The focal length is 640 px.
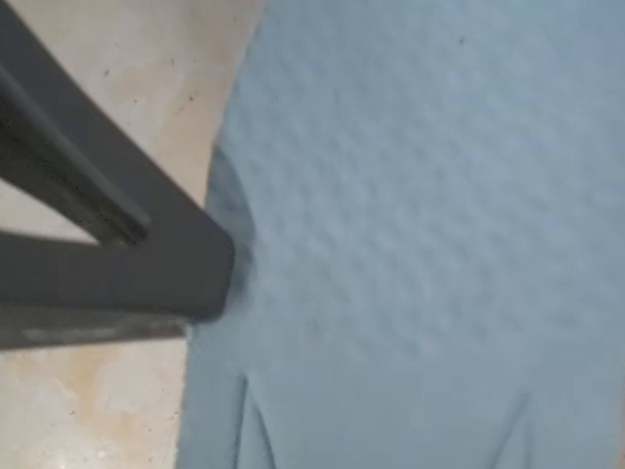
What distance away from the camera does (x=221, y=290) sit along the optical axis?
100 mm

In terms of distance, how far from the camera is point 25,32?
0.310 ft

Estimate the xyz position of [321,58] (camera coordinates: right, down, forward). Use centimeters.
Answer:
(0.2, -2.5, 11.2)

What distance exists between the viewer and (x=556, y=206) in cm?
9.3

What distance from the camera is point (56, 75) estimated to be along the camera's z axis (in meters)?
0.095

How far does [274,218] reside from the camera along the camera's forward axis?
106mm

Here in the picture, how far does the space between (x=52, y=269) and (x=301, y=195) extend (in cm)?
3.9

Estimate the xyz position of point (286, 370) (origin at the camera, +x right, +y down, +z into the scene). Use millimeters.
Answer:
(-4, 20, 96)

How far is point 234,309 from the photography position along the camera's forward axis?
0.333 ft

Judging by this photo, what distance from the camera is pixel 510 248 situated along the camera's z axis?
0.304 ft

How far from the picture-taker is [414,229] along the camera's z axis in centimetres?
9.8

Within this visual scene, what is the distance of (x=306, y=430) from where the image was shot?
92mm

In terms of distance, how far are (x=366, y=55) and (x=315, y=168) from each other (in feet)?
0.062

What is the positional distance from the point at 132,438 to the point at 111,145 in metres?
0.201

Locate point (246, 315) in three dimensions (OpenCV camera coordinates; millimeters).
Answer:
(-10, 13, 101)
